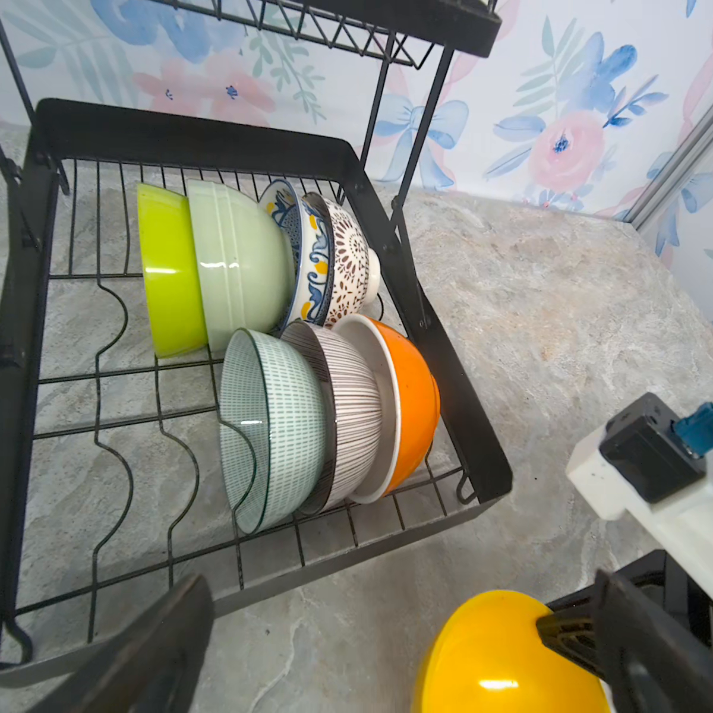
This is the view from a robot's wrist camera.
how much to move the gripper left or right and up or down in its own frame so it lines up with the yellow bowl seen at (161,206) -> Left by 146 mm, then up by 58 mm.
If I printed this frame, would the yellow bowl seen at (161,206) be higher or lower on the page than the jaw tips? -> Higher.
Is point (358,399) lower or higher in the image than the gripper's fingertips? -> Higher.
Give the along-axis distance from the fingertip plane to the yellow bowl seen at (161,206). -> About 190 mm.
